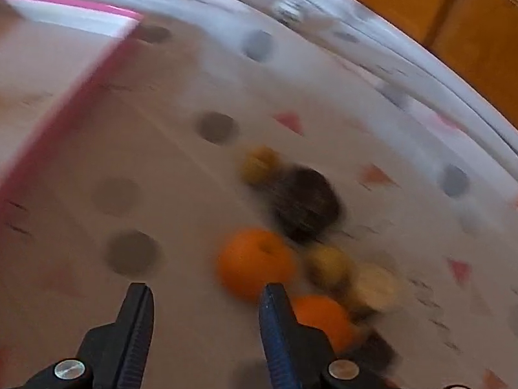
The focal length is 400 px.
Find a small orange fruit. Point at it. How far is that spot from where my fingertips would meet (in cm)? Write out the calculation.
Where the fingertips would meet: at (207, 297), depth ~ 12.9 cm
Small orange fruit: at (255, 257), depth ~ 20.7 cm
Ahead = object depth - fingertip depth = 20.7 - 12.9 = 7.8 cm
Right of the fingertips ~ 2.5 cm
Down from the fingertips ~ 0.0 cm
Total distance = sqrt(ahead**2 + right**2 + down**2) = sqrt(7.8**2 + 2.5**2 + 0.0**2) = 8.2 cm
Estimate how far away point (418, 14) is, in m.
0.397
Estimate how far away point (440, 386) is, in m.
0.204
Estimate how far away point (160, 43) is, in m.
0.358
